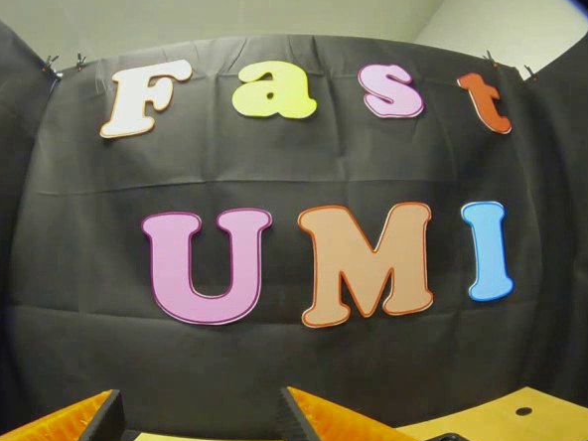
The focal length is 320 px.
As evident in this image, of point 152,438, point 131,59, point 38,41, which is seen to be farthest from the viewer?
point 38,41

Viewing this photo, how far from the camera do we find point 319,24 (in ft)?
5.963

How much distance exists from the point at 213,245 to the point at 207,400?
407mm

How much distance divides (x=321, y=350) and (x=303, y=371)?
2.65 inches

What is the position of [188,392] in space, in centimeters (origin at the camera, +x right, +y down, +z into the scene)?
(-21.1, 43.8, 57.4)

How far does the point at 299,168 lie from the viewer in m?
0.751

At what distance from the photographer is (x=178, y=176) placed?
728 mm

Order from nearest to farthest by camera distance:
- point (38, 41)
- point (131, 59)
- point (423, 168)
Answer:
point (423, 168)
point (131, 59)
point (38, 41)

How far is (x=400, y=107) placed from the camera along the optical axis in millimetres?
831

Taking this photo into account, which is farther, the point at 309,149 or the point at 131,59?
the point at 131,59

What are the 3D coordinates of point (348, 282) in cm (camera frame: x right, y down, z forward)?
(12.3, 14.9, 67.1)

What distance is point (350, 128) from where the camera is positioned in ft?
2.614

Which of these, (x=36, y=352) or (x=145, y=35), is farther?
(x=145, y=35)

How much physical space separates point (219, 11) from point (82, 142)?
1.618 m

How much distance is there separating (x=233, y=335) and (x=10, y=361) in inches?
25.68

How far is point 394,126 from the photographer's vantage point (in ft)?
2.647

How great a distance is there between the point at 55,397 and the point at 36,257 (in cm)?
44.4

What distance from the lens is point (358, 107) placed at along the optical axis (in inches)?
32.40

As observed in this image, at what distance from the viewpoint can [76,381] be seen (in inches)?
20.93

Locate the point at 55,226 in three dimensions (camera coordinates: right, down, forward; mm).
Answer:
(-621, 10, 653)

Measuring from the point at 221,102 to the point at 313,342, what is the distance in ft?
2.413

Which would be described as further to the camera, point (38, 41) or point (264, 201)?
point (38, 41)

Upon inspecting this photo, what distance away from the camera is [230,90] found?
83.1 cm
